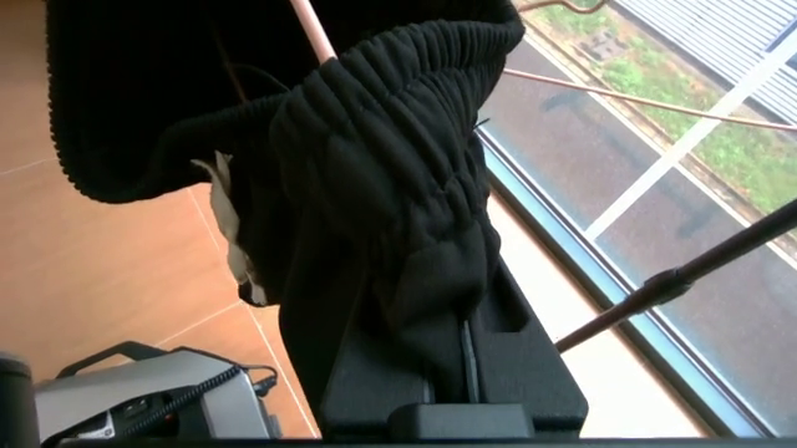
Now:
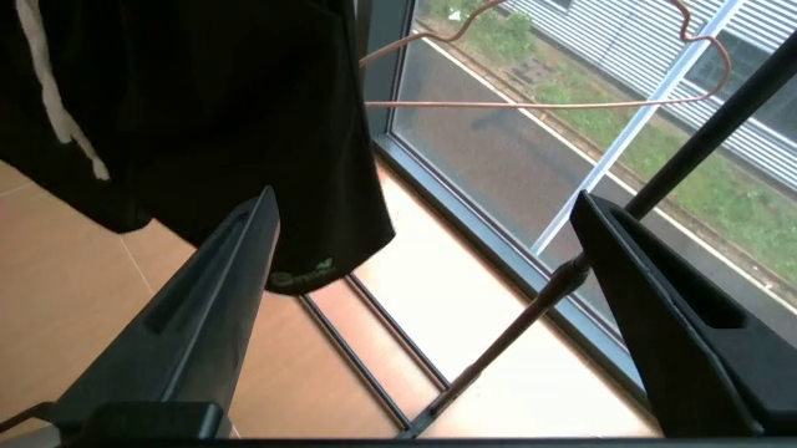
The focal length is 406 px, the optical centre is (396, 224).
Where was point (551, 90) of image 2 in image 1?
[620, 68]
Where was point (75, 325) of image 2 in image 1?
[144, 274]
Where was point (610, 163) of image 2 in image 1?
[681, 155]
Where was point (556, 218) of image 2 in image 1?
[614, 204]
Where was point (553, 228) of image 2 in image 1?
[606, 212]
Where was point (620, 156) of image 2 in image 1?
[693, 147]
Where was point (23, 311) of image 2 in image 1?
[100, 258]
